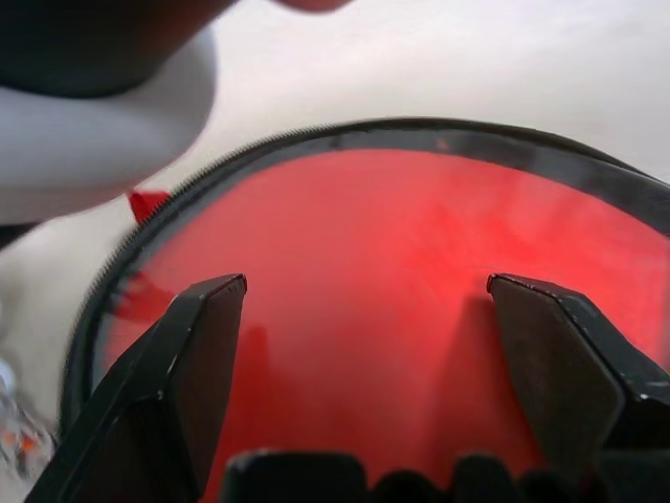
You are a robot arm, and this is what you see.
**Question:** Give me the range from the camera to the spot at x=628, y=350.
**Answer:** From where the picture was taken, the spot at x=628, y=350 is about 2.5 in away.

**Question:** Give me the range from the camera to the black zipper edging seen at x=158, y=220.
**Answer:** From where the picture was taken, the black zipper edging seen at x=158, y=220 is about 5.2 in away.

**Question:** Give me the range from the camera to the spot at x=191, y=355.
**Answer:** From where the picture was taken, the spot at x=191, y=355 is about 2.6 in away.

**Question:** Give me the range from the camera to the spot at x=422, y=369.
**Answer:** From where the picture was taken, the spot at x=422, y=369 is about 3.8 in away.

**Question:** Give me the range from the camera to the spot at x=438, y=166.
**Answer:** From where the picture was taken, the spot at x=438, y=166 is about 5.5 in away.

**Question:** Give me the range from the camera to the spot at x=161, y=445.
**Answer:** From where the picture was taken, the spot at x=161, y=445 is about 2.4 in away.

